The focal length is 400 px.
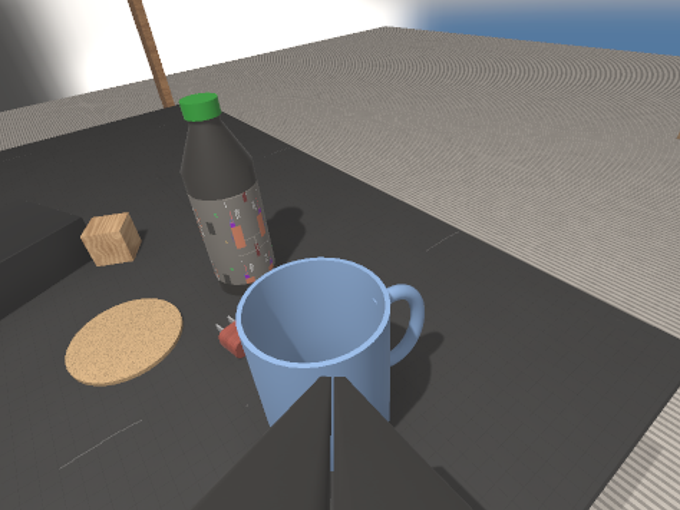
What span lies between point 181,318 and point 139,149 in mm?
505

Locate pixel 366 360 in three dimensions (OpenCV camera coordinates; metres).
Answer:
(0.014, 0.055, 0.208)

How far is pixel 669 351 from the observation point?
0.32 metres

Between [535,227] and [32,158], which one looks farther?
[535,227]

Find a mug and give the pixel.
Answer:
[323, 328]

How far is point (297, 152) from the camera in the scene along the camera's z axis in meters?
0.69

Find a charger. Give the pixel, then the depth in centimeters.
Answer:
(231, 338), 33.4 centimeters

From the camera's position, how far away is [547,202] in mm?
1756

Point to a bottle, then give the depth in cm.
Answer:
(224,196), 33.8 cm

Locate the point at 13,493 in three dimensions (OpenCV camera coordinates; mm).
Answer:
(-218, 160, 264)

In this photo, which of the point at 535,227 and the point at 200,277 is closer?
the point at 200,277

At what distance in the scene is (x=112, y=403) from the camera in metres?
0.32

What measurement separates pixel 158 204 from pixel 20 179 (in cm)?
30.7

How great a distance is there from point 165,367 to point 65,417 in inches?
3.07

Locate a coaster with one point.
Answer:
(124, 341)

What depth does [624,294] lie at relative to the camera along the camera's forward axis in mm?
1290

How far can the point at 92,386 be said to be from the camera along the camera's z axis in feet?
1.08

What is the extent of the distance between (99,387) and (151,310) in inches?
3.37

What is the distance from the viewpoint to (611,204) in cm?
171.0

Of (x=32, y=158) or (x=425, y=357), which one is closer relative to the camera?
(x=425, y=357)

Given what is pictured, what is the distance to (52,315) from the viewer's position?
15.80 inches

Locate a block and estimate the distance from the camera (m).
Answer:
(111, 239), 0.447 m
